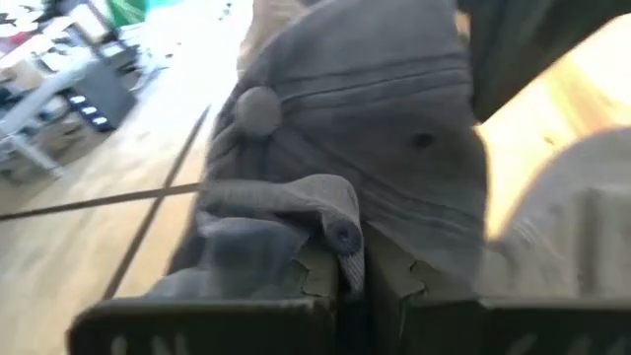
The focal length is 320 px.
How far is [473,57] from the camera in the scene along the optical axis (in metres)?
0.150

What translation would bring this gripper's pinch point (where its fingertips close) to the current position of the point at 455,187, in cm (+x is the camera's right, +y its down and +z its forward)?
(4.8, -1.6, 2.4)

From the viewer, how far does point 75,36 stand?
344.2 centimetres

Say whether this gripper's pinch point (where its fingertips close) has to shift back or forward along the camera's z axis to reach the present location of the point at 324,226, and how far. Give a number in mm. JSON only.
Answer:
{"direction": "back", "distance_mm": 21}

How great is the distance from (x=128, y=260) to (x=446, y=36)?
2046 millimetres

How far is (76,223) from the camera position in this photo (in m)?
2.207

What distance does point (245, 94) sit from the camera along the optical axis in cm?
12.6

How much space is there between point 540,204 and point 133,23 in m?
5.280

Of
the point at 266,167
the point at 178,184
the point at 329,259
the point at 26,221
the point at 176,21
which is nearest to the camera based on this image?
the point at 329,259

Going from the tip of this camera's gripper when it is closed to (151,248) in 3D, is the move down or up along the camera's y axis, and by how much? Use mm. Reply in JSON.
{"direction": "down", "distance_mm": 362}

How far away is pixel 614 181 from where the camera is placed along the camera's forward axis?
0.667ft

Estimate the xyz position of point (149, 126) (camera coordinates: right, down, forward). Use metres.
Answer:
(-1.517, -0.485, 2.859)

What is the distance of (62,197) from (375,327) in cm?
319.4

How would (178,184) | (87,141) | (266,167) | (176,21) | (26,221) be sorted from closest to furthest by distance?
(266,167)
(178,184)
(26,221)
(87,141)
(176,21)

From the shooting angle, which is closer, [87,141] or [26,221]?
[26,221]

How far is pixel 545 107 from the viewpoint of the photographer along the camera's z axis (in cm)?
34.7

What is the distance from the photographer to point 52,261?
2.002m

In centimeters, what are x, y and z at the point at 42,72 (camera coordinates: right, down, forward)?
(-259.1, -101.9, 297.8)

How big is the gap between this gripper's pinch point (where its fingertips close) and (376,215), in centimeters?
2.6

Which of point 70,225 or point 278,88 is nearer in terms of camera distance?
point 278,88

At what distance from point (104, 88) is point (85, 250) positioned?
5.832ft

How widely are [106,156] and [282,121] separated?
3.195 m

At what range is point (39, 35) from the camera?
121.01 inches

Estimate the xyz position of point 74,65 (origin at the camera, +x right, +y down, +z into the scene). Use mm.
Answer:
(-2347, -1109, 3045)

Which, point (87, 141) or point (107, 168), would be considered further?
point (87, 141)

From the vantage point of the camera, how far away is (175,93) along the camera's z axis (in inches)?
125.06

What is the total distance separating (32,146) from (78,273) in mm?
1579
